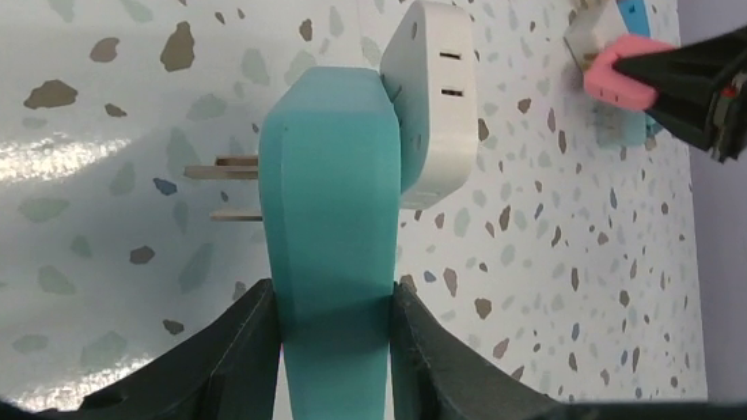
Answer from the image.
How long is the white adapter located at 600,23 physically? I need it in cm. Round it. about 6 cm
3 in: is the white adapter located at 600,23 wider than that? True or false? false
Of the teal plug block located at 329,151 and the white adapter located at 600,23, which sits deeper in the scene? the white adapter
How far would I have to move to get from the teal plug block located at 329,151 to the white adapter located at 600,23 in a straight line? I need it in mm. about 416 mm
